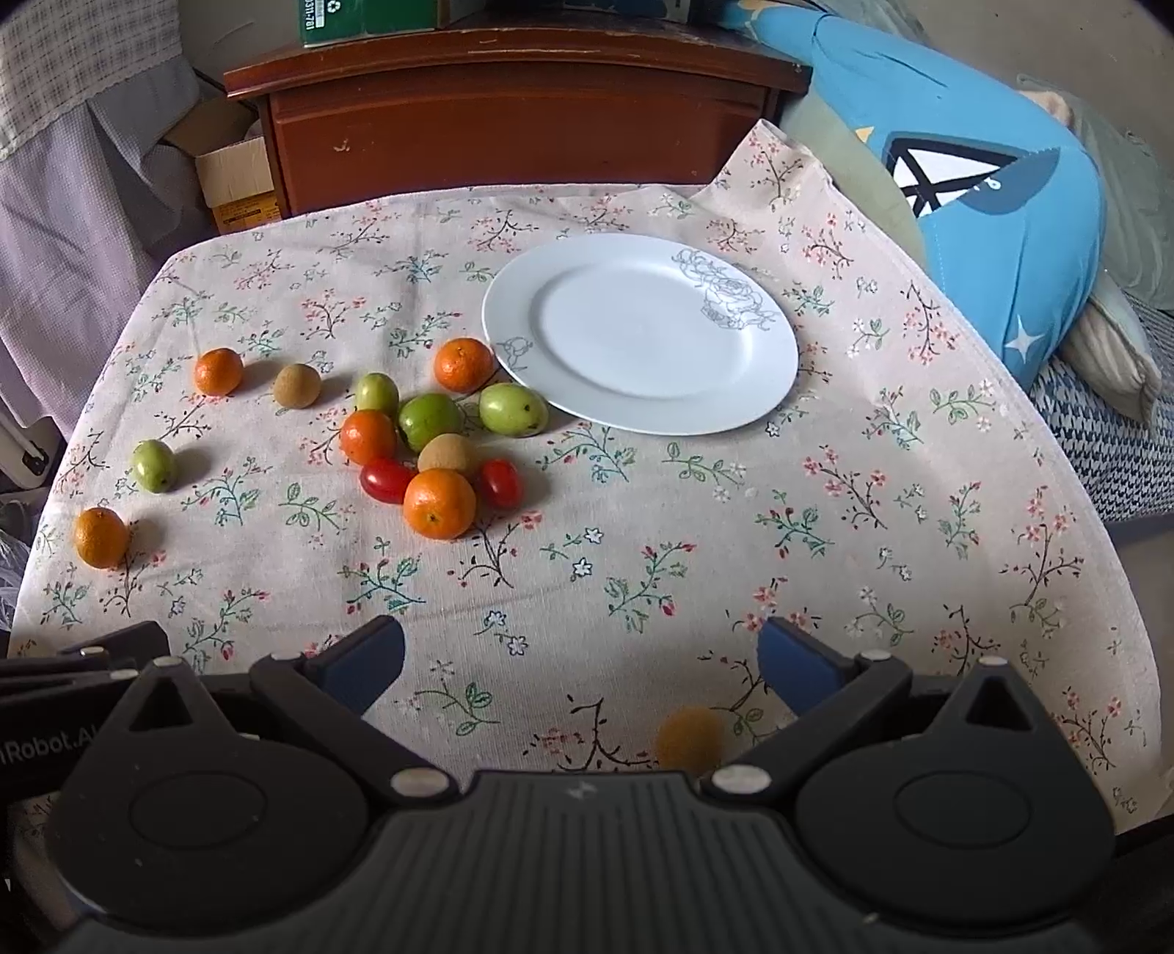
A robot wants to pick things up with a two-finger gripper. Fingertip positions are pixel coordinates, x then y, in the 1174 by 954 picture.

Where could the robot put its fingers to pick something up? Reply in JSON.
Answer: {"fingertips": [[133, 502], [189, 445]]}

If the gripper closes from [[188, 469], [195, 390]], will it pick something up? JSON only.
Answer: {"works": false, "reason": "finger_hits_object"}

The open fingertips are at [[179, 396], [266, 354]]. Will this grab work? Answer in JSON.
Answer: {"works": true}

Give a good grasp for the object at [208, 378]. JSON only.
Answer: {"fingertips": [[185, 393], [262, 360]]}

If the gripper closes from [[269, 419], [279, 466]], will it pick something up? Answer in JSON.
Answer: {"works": false, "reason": "misses"}

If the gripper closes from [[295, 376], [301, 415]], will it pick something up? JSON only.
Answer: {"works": true}

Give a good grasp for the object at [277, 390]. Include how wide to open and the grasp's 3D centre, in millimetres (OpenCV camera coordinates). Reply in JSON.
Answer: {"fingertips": [[297, 434], [308, 358]], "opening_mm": 65, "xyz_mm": [-163, -59, 289]}

